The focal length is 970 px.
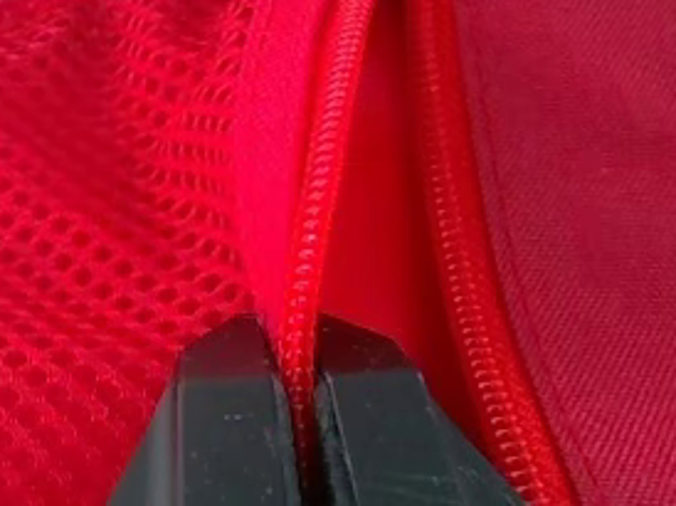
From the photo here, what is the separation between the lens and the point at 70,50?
13.2cm

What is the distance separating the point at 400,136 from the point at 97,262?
0.038 m

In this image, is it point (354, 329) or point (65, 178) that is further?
point (65, 178)

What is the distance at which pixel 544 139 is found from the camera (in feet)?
0.369

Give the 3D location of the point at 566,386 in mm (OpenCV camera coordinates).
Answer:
(22, 13, 99)

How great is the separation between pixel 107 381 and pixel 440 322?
0.036 meters

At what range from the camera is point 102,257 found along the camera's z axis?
114mm

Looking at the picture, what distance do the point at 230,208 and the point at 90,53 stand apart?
0.037 meters

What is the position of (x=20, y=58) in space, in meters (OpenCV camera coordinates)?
(-0.044, -0.027, 0.133)

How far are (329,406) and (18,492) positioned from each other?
43mm

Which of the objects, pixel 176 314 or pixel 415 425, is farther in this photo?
pixel 176 314

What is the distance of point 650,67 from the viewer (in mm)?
120

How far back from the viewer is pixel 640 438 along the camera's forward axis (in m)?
0.097

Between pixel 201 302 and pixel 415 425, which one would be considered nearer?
pixel 415 425

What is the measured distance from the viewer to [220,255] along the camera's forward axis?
11.1 centimetres

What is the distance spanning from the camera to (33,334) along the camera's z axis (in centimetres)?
10.9

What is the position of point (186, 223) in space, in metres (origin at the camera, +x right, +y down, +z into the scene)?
(-0.018, -0.003, 0.114)

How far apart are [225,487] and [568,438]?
0.140 ft

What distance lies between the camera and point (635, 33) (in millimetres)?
122

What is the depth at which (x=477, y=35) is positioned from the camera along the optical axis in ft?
0.380

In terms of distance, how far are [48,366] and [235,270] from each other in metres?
0.024
